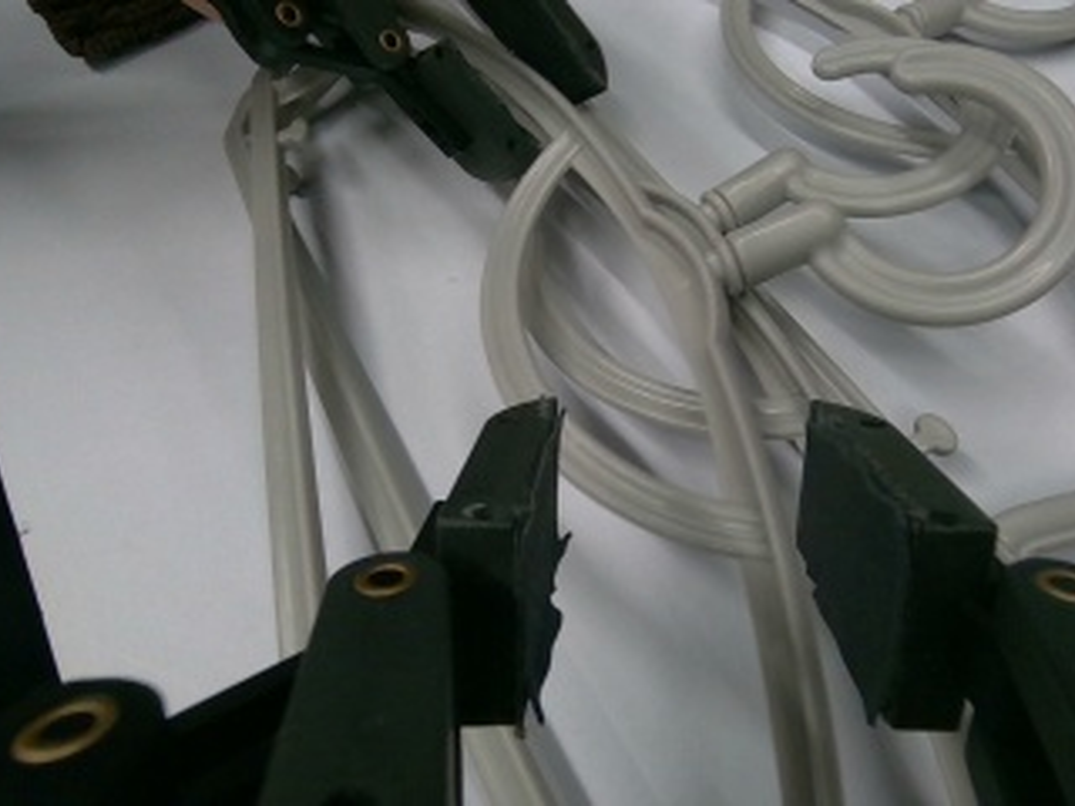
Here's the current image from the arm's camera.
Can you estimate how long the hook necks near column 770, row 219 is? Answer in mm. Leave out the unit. 30
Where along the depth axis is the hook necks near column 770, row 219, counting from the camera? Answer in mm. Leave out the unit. 174
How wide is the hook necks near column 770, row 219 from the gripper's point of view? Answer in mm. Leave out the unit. 14
